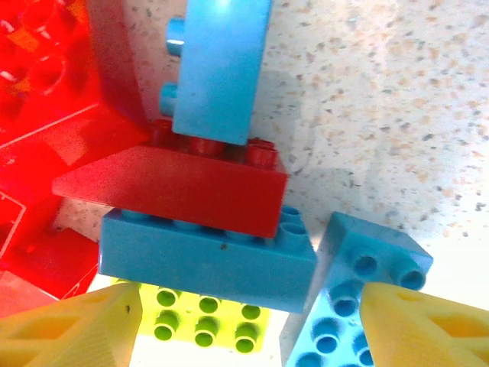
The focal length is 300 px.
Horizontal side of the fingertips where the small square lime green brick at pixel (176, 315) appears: left
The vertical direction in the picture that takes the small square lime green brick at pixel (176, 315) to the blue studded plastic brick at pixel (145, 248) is up.
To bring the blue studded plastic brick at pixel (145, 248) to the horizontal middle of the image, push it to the right.
